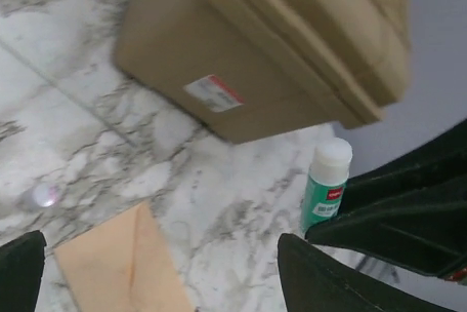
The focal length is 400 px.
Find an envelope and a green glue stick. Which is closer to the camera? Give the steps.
Envelope: pixel (117, 266), depth ≈ 37.6 cm
Green glue stick: pixel (333, 155), depth ≈ 18.5 cm
Depths: 18.5 < 37.6
Answer: green glue stick
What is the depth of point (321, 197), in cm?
20.2
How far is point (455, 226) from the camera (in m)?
0.208
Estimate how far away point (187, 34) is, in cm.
33.9
